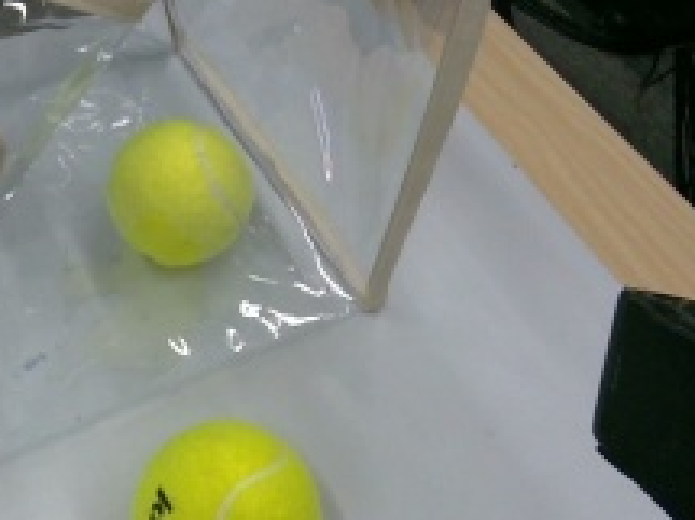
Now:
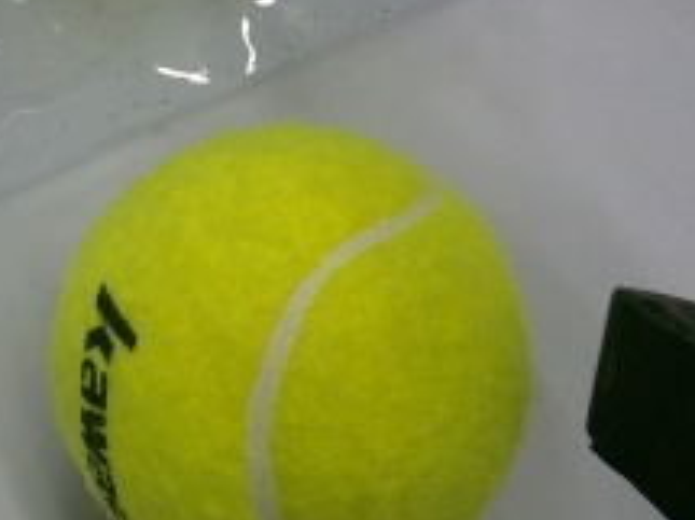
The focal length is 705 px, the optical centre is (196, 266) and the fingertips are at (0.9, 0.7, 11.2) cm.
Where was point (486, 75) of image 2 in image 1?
[343, 369]
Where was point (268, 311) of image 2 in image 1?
[217, 502]
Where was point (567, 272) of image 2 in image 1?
[373, 479]
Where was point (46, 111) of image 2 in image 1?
[117, 374]
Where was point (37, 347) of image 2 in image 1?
[109, 500]
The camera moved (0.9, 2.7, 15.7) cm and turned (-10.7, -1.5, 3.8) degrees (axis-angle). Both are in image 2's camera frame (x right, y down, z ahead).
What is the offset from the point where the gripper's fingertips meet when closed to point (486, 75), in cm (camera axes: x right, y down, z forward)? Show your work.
In image 1: (343, 369)
Lens distortion: small
Without the rotation = (343, 369) rotated by (10.7, 1.5, -3.8) degrees = (363, 226)
Shift in y = 226 - 75 = 151 px
Pixels from centre = 226 - 266 = -40 px
Depth = (focal length * move down - pixels from centre * move ahead) / shift = (705 * 2.7 - (-40) * 15.7) / 151 = (1903.5 - (-628)) / 151 = 2531.5 / 151 = 16.8 cm
Right of the camera = (x - centre x) * depth / focal length = (486 - 196) * 16.8 / 705 = 6.9 cm
Down from the camera = (y - centre y) * depth / focal length = (75 - 266) * 16.8 / 705 = -4.6 cm
From the fingertips = (right, down, depth) - fingertips = (6.9, -4.6, 16.8) - (0.9, 0.7, 11.2) = (6.0, -5.3, 5.6) cm
Between the fingers? no
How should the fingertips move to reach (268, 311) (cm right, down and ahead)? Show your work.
In image 1: (217, 502)
Lens distortion: too large to triangulate
Depth: about 7.4 cm
Right of the camera = (x - centre x) * depth / focal length = (268 - 196) * 7.4 / 705 = 0.8 cm
Down from the camera = (y - centre y) * depth / focal length = (311 - 266) * 7.4 / 705 = 0.5 cm
From the fingertips = (right, down, depth) - fingertips = (0.8, 0.5, 7.4) - (0.9, 0.7, 11.2) = (-0.1, -0.2, -3.8) cm
Between the fingers? maybe
